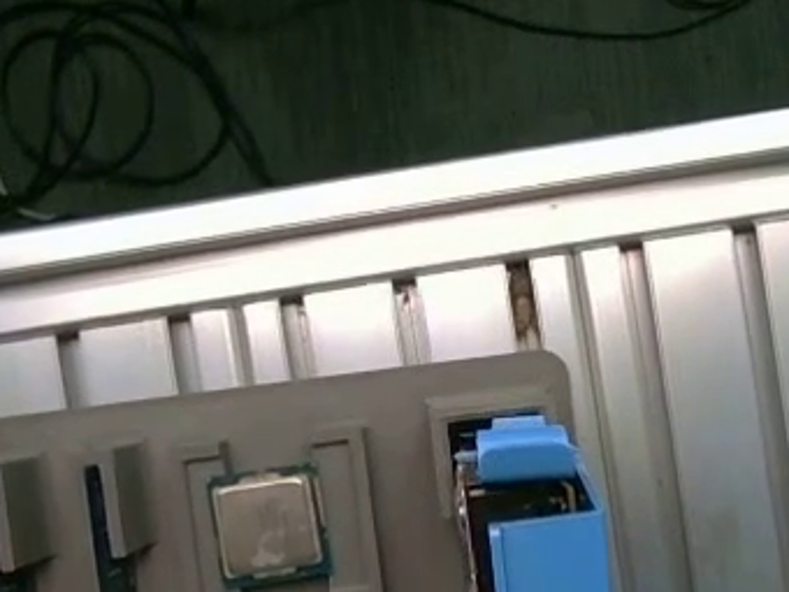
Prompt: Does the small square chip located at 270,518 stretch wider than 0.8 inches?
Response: Yep

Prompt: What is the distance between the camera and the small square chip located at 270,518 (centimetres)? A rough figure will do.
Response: 30 centimetres

